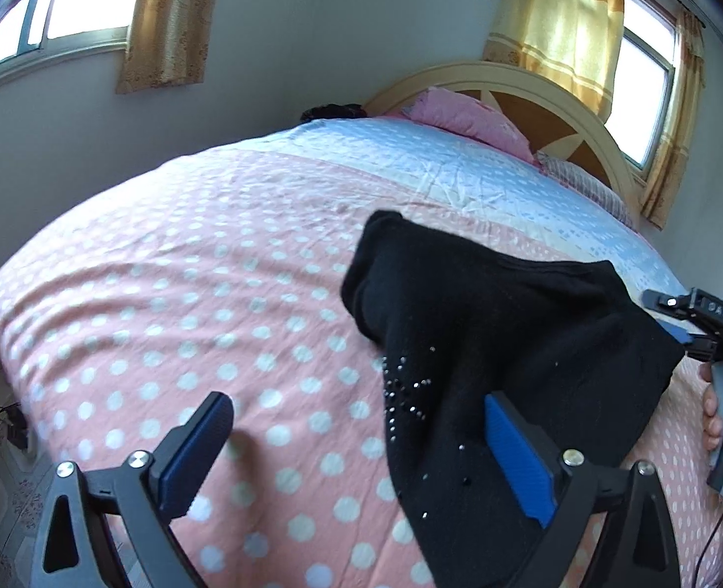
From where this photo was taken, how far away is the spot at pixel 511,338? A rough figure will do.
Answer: 130mm
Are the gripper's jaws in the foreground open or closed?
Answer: Open
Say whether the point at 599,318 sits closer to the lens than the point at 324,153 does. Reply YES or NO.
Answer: YES
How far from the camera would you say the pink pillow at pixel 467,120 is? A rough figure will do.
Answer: 1160mm
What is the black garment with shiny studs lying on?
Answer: The black garment is lying on the bed, on top of the polka-dot bedspread.
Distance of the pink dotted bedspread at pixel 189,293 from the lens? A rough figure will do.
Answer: 155mm
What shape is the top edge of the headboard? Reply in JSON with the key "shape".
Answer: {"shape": "arched"}
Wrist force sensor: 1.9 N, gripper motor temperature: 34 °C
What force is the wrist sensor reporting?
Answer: The wrist sensor is reporting a force of 1.9 N.
